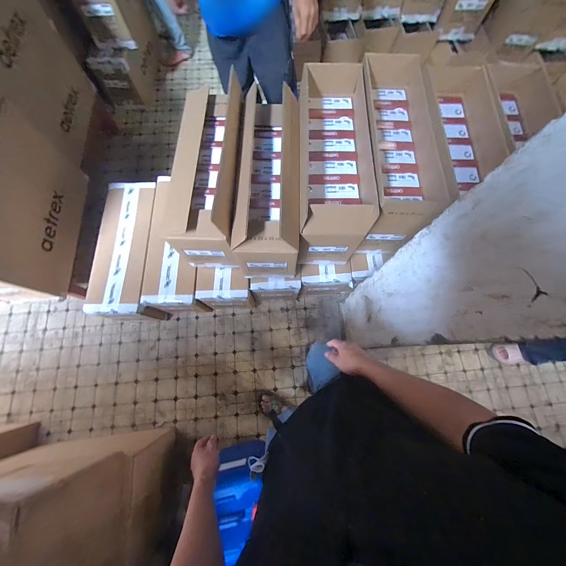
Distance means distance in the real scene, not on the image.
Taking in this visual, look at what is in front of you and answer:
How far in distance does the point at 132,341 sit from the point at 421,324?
4.549ft

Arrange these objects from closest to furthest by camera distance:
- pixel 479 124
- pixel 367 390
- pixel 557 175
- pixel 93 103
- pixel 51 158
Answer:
pixel 557 175 → pixel 367 390 → pixel 479 124 → pixel 51 158 → pixel 93 103

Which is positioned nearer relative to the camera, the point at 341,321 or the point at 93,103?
the point at 341,321

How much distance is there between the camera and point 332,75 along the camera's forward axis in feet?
3.36

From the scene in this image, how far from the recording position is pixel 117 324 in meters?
1.32

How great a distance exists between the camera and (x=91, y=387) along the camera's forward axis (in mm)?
1265

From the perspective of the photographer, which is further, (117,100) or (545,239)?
(117,100)

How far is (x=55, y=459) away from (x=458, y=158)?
2136 millimetres

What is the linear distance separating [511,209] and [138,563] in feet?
4.64

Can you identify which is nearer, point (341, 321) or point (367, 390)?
point (367, 390)

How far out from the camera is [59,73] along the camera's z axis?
4.090 feet

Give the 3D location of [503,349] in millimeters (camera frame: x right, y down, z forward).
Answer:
(1164, 351, 1278)

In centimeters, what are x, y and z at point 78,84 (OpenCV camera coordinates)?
(-116.6, -113.7, 138.3)

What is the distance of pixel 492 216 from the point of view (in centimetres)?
38.6

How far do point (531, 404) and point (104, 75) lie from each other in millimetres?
3027

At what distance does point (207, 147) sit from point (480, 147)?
41.95 inches

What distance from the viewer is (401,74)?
1.04 m

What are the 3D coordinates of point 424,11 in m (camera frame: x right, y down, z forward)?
(0.858, -1.646, 1.465)

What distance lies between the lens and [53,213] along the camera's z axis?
109.7cm

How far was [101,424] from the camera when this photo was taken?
1206mm

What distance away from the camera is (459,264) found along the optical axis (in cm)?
45.9

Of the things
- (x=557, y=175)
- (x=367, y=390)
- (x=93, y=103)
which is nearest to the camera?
(x=557, y=175)

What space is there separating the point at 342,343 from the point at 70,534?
893mm
